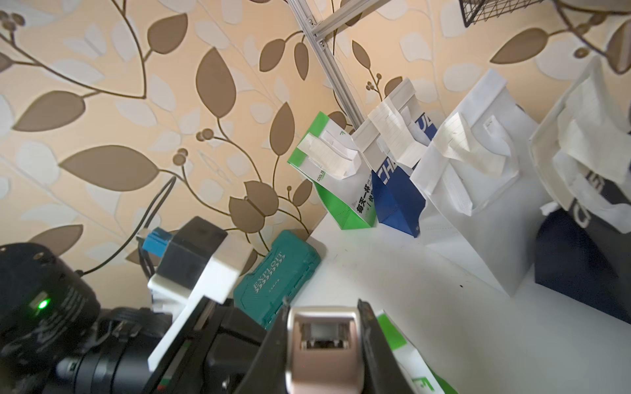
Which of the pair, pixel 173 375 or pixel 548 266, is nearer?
pixel 173 375

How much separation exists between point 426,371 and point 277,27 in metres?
0.775

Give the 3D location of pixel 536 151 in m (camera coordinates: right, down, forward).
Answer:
(0.215, -0.038, 0.220)

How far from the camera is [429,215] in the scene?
1.200 feet

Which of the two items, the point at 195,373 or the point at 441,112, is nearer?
the point at 195,373

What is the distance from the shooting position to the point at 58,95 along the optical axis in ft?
1.416

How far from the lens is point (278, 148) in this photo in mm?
696

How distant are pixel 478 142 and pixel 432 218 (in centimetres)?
13.0

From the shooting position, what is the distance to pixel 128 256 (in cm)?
53.0

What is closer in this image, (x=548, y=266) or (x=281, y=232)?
(x=548, y=266)

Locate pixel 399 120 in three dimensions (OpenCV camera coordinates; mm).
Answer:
(160, -137, 449)

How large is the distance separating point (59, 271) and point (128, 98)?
0.492 m

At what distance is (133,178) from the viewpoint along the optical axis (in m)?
0.513

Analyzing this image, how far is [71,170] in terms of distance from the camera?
45.8 centimetres

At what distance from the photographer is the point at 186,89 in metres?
0.544

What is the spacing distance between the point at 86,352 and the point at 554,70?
717 mm

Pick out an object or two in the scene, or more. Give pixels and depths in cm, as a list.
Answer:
- pink stapler (320, 344): 6.9 cm

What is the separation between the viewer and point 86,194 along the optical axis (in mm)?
475
